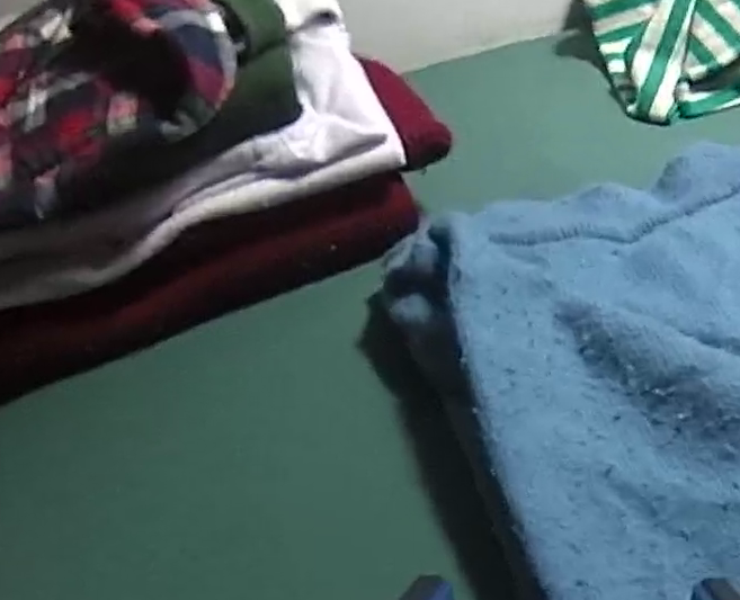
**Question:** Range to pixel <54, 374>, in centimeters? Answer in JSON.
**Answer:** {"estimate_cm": 36.5}

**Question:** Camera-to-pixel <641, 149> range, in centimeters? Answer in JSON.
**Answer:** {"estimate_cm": 39.7}

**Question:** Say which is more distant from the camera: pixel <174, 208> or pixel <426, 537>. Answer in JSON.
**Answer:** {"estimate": "pixel <174, 208>"}

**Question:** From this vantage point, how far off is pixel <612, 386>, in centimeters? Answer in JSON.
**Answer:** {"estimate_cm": 24.5}

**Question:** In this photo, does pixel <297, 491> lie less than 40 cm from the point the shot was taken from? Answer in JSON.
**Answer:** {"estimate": true}

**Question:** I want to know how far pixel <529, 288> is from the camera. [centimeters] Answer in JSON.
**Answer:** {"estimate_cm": 28.3}

